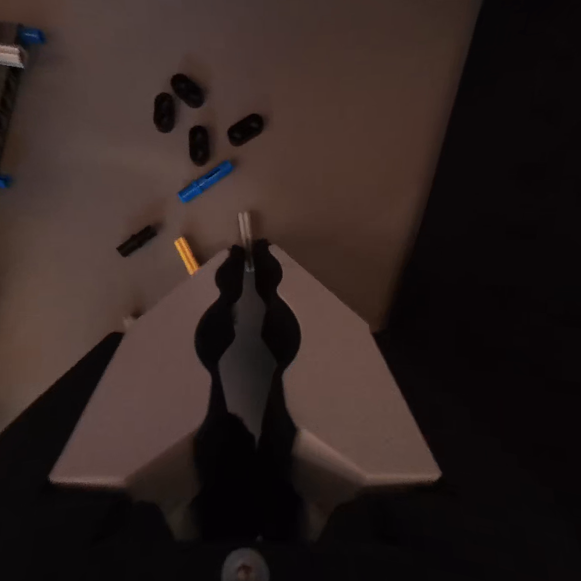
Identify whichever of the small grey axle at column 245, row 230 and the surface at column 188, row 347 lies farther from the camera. Seen from the camera, of the small grey axle at column 245, row 230 and the surface at column 188, row 347 the further one is the small grey axle at column 245, row 230.
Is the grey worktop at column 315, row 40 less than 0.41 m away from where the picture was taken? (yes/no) yes
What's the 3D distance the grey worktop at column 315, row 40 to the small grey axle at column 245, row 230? From the grey worktop at column 315, row 40 to the small grey axle at column 245, row 230 it is 0.087 m.
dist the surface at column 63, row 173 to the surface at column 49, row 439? The distance of the surface at column 63, row 173 from the surface at column 49, row 439 is about 0.124 m.
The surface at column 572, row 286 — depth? The distance between the lens and the surface at column 572, row 286 is 0.139 m.
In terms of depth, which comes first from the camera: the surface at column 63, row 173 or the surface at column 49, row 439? In this photo, of the surface at column 63, row 173 and the surface at column 49, row 439, the one closer to the camera is the surface at column 49, row 439.
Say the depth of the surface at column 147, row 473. As far as I can tell, the surface at column 147, row 473 is 0.062 m from the camera.
